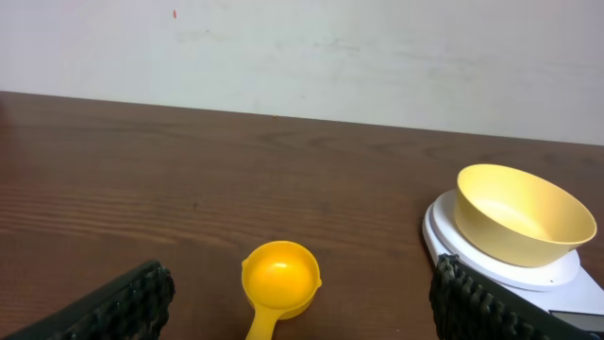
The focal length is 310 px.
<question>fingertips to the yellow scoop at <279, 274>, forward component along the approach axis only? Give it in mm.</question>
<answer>140mm in the pointing direction.</answer>
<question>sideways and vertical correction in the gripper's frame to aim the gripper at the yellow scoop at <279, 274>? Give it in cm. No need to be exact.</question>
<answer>The gripper should go 2cm to the left and 14cm down.</answer>
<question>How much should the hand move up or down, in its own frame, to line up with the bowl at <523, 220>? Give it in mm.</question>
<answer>In the gripper's own frame, the vertical correction needed to align with the bowl at <523, 220> is 123mm down.</answer>
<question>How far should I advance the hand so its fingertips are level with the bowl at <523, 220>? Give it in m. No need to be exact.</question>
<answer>Approximately 0.20m.</answer>
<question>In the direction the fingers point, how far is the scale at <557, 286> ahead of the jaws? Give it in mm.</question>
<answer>About 131mm along the axis.</answer>
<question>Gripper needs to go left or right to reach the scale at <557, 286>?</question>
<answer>My answer: right.</answer>
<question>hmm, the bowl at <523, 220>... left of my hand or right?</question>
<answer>The answer is right.</answer>
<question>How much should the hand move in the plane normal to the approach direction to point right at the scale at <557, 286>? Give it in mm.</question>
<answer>To line the gripper up with the scale at <557, 286> in its own frame, it should move 230mm to the right and 144mm down.</answer>
